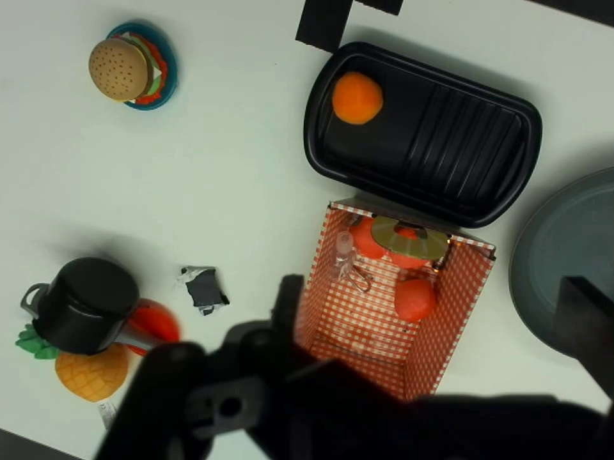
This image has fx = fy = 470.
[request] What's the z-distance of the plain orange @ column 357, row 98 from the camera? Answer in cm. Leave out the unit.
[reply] 49.8
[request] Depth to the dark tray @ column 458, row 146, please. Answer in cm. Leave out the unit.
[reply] 52.5
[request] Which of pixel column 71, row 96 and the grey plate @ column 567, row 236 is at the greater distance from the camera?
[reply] pixel column 71, row 96
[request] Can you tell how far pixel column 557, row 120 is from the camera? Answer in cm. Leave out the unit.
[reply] 49.6
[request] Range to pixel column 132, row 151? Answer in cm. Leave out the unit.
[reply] 62.7
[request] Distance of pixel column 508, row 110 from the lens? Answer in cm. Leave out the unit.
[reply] 49.1
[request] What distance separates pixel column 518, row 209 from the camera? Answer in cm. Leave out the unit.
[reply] 54.1
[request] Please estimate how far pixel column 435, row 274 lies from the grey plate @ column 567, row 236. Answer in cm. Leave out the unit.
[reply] 16.0
